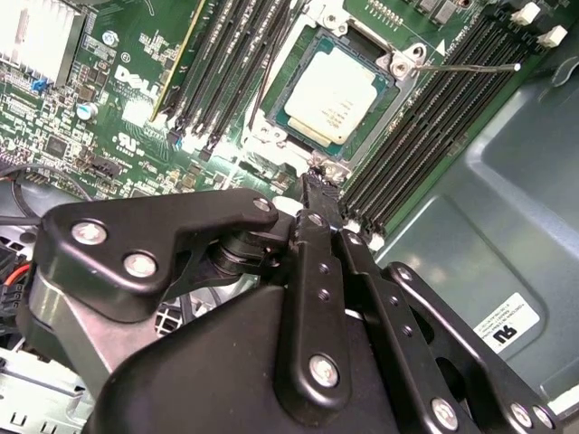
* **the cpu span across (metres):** 0.043
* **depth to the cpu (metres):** 0.202
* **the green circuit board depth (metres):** 0.198
